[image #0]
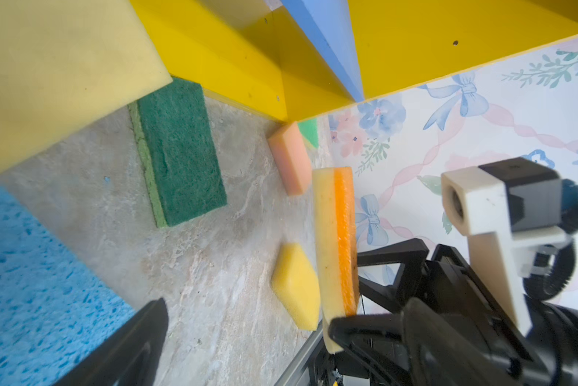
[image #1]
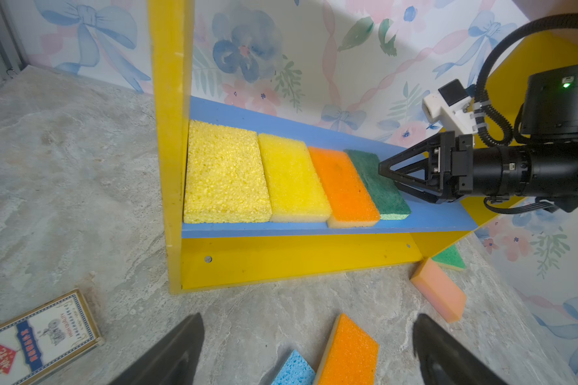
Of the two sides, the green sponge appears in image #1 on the right.
